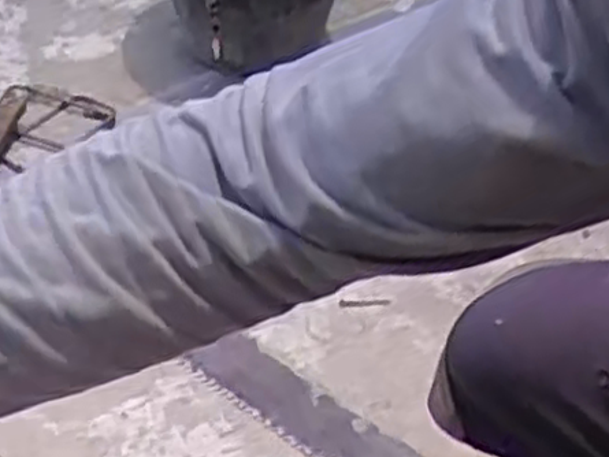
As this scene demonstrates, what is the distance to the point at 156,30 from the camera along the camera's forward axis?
1.27 meters

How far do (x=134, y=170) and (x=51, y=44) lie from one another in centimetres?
99.3

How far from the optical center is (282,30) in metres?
1.25

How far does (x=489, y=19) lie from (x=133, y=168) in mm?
141

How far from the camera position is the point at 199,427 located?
0.90m

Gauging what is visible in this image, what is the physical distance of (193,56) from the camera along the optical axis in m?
1.25

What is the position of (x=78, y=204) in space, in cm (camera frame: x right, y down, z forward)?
(-8.7, -0.9, 36.0)

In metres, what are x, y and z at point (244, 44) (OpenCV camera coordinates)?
(-0.080, -0.241, 1.250)

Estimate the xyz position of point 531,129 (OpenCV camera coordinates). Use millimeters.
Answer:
(69, -30, 302)

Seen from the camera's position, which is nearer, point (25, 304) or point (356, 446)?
point (25, 304)

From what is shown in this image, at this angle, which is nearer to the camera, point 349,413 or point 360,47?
point 360,47

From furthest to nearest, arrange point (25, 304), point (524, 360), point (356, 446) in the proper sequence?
point (356, 446)
point (524, 360)
point (25, 304)

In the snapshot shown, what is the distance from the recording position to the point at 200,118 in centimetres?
37.8

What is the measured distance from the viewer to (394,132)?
0.32 m

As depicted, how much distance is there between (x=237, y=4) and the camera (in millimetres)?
1183

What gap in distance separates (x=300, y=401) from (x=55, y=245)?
0.59m

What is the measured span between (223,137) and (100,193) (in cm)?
5.3

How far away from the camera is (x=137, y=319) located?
378 mm

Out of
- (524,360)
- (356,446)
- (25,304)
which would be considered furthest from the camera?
(356,446)

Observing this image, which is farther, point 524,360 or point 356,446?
point 356,446

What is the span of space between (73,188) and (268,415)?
58.8 cm

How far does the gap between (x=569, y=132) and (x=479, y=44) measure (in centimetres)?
4.0

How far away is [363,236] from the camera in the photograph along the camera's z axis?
1.156 ft
